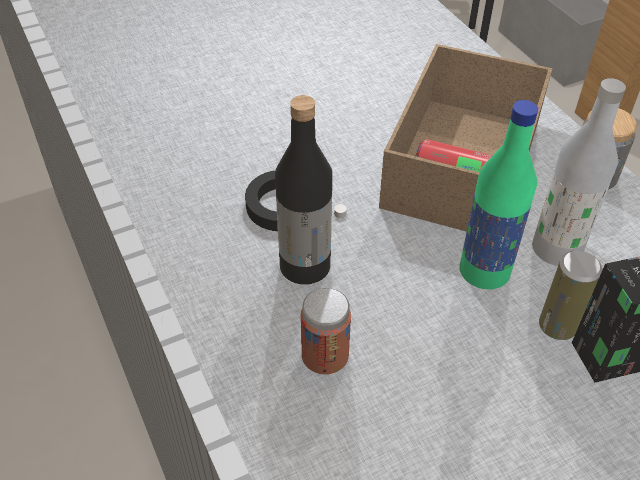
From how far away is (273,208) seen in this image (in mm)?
1238

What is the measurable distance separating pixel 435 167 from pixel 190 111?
49.9 centimetres

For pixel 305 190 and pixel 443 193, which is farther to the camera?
pixel 443 193

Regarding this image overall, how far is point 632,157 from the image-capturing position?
104.26 inches

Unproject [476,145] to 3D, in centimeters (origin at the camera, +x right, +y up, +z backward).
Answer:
(27.0, 16.3, -133.9)

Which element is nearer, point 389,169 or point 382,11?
point 389,169

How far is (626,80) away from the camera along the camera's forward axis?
2521 millimetres

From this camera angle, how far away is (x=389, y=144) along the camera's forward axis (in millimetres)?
1162

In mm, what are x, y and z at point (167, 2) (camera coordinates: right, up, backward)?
(-324, 505, -1651)

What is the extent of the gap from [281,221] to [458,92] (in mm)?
505

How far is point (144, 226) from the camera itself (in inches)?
47.66

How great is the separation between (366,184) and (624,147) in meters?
0.40

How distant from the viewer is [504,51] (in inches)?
120.78

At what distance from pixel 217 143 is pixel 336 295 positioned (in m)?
0.48

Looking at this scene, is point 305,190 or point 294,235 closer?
point 305,190

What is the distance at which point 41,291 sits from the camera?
224.4 cm

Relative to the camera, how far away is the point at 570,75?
288.3cm
